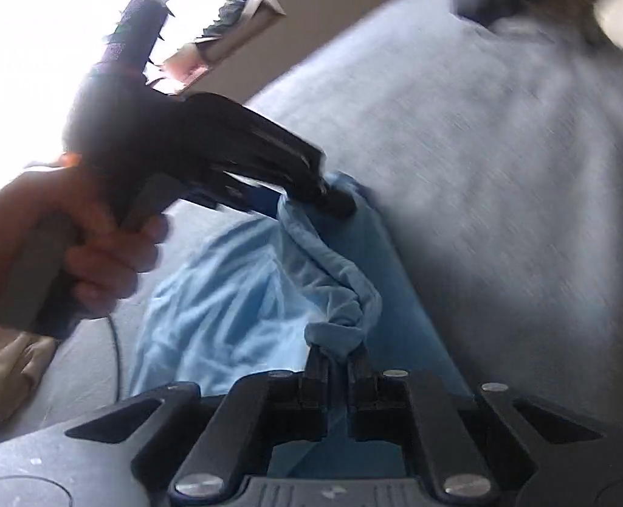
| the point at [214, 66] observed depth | 71 inches |
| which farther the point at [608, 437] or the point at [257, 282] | The point at [257, 282] |
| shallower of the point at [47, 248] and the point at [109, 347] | The point at [47, 248] |
